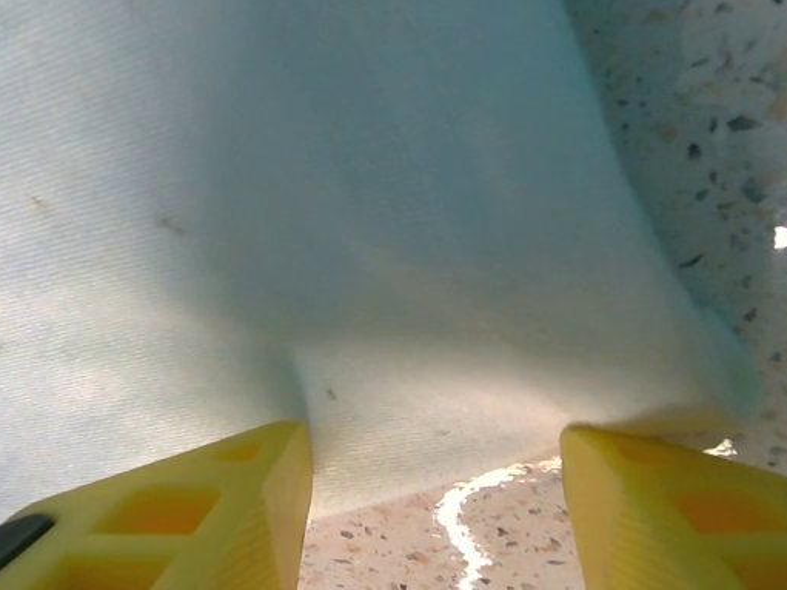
<question>Figure out the distance from the fingertips to the white cloth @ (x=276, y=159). In meters, please. Digits only.</question>
<answer>0.051</answer>
